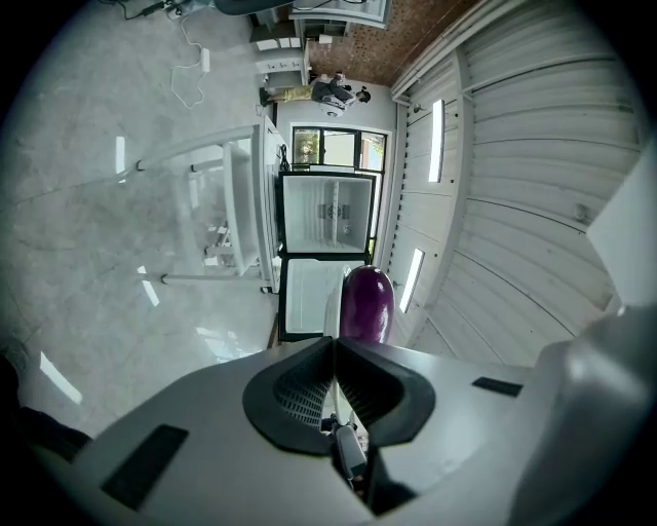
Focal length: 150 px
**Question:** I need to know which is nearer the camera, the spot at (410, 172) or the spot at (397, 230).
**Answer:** the spot at (410, 172)

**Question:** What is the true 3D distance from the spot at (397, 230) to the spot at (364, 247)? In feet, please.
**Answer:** approx. 10.6 ft

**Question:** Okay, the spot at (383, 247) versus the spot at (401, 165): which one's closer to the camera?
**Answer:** the spot at (401, 165)

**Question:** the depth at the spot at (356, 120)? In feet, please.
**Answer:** approx. 9.0 ft

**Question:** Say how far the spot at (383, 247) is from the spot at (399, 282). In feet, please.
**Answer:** approx. 3.8 ft

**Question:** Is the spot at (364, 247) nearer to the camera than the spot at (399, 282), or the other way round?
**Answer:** the spot at (364, 247)

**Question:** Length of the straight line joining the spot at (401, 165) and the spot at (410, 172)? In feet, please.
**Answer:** approx. 1.1 ft

